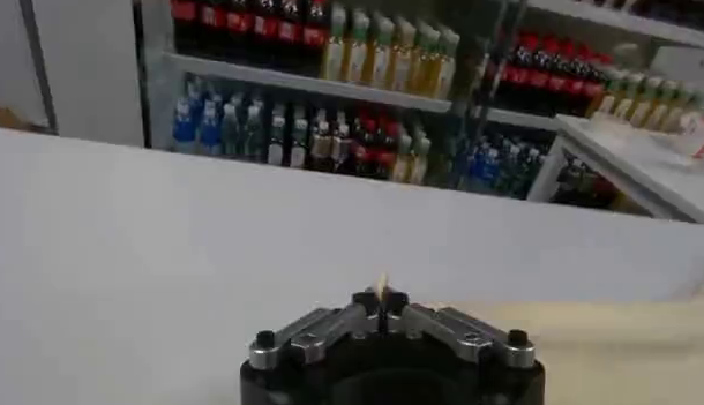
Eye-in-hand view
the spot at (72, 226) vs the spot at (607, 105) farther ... spot at (607, 105)
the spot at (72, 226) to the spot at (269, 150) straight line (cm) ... 93.0
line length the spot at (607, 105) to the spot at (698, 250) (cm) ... 98.4
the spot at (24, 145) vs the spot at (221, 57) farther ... spot at (221, 57)
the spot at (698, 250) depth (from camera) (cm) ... 54.0
